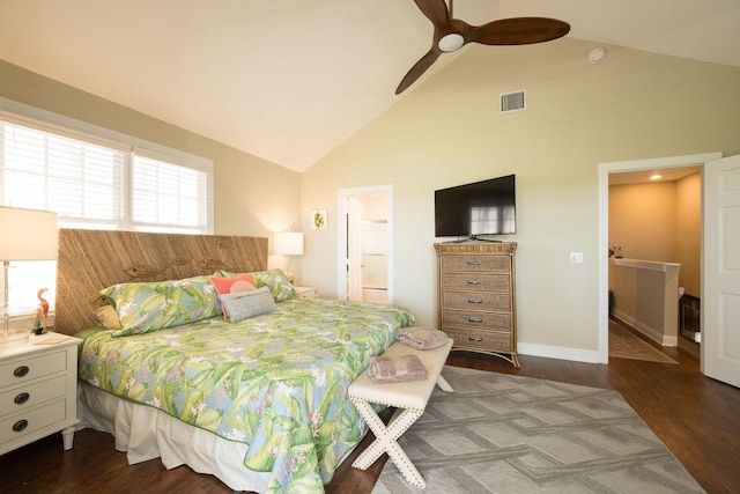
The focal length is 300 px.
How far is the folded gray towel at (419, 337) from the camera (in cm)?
227.0
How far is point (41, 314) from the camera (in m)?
1.955
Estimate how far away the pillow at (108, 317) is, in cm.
217.0
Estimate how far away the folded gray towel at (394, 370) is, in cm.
170.7
